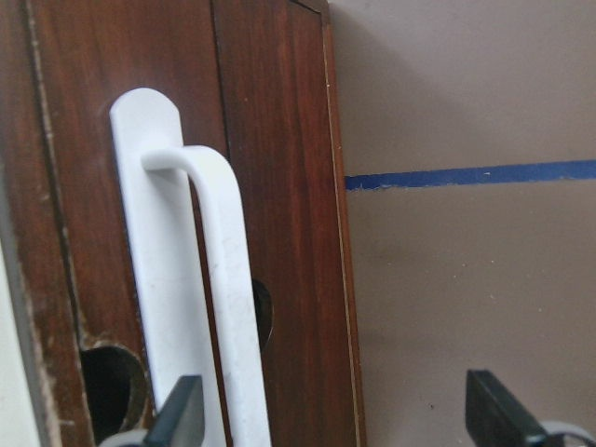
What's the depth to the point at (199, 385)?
141 millimetres
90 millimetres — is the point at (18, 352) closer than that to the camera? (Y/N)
N
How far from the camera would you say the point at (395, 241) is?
280 millimetres
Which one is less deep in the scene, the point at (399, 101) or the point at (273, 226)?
the point at (273, 226)
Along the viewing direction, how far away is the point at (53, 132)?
127 millimetres
